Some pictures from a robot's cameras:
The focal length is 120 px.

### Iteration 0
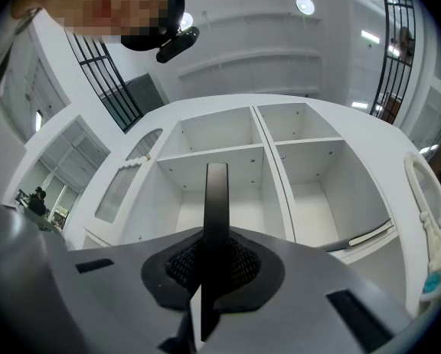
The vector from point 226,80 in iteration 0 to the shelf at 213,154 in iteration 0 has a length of 140.7 inches.

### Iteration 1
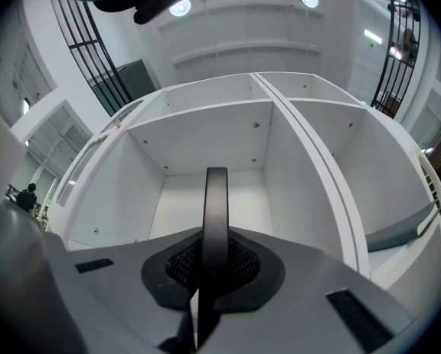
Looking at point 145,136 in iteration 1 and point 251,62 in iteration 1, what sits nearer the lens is point 145,136 in iteration 1.
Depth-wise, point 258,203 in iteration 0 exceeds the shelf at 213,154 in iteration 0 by 4.3 inches.
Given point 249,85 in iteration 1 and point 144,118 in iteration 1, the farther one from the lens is point 249,85 in iteration 1.
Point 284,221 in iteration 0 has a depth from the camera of 7.9 inches.
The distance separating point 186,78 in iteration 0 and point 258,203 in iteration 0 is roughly 151.2 inches.
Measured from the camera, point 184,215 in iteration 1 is 14.1 inches away.
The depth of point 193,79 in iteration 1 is 100.5 inches.
